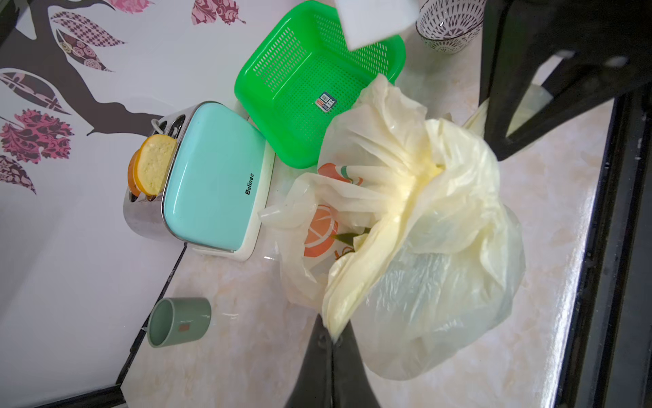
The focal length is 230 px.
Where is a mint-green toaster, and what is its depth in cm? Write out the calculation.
Location: (211, 200)
Opposite edges: (184, 241), (223, 105)
Span in pixels = sqrt((223 - 184)^2 + (241 - 105)^2) = 141 px
Actual span: about 23.8 cm
Distance = focal length * actual span / span in pixels = 230 * 23.8 / 141 = 38.8 cm
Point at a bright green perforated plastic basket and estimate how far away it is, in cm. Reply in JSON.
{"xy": [302, 64], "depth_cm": 60.3}
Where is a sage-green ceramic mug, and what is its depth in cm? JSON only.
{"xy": [180, 316], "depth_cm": 42.7}
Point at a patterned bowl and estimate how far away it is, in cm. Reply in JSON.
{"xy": [449, 23], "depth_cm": 41.7}
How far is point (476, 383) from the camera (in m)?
0.27
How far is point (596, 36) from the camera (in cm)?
8.8
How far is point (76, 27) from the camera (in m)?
0.40
